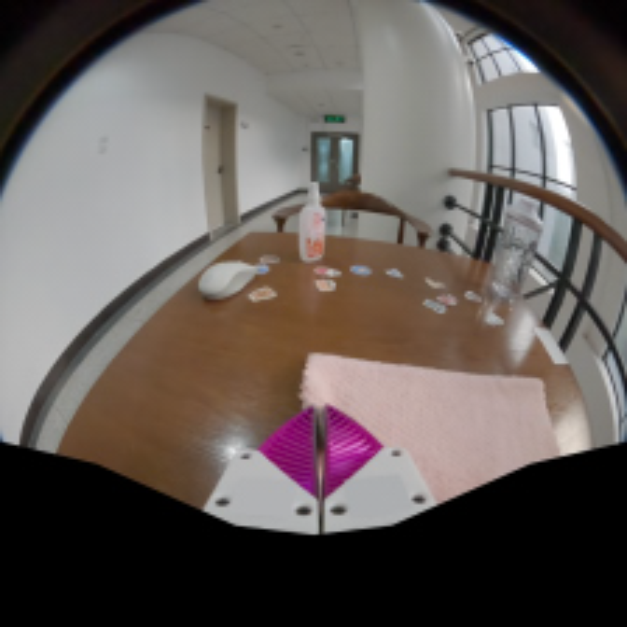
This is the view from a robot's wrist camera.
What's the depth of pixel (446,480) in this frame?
about 12.7 cm
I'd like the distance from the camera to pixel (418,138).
about 110.8 cm
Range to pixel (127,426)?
about 16.2 cm
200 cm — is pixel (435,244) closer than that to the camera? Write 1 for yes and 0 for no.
1
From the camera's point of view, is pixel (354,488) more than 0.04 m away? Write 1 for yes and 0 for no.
1
